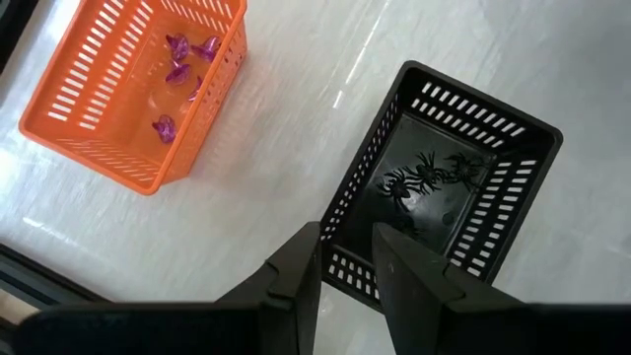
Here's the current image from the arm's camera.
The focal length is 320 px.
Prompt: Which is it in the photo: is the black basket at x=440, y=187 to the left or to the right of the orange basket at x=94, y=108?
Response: Right.

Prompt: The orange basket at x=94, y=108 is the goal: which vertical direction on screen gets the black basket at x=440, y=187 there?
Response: Up.

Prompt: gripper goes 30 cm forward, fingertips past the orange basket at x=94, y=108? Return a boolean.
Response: True

